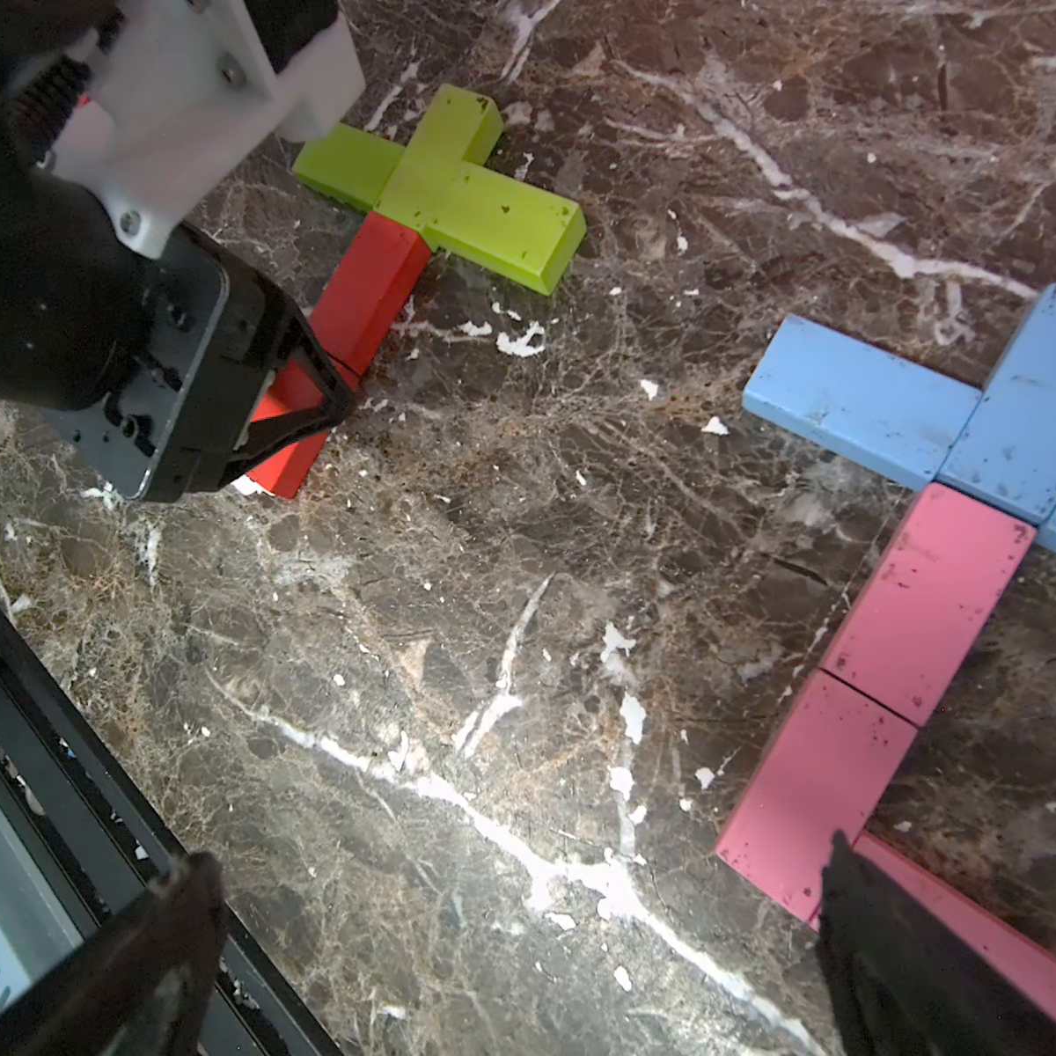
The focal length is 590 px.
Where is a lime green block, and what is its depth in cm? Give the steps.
Location: (345, 163)
Edges: (332, 196), (361, 131)
Size in the image = √((361 − 332)² + (196 − 131)²) = 71 px
True size ≈ 3.1 cm
Depth = focal length × true size / size in the image = 590 × 3.1 / 71 = 25.8 cm
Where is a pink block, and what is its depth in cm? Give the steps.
Location: (956, 552)
Edges: (870, 697), (982, 504)
Size in the image = √((982 − 870)² + (697 − 504)²) = 223 px
True size ≈ 6.0 cm
Depth = focal length × true size / size in the image = 590 × 6.0 / 223 = 15.9 cm
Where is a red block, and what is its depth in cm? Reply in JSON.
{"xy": [363, 298], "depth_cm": 25.5}
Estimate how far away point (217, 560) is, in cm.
27.7
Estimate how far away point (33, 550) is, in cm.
32.2
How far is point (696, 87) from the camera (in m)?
0.235
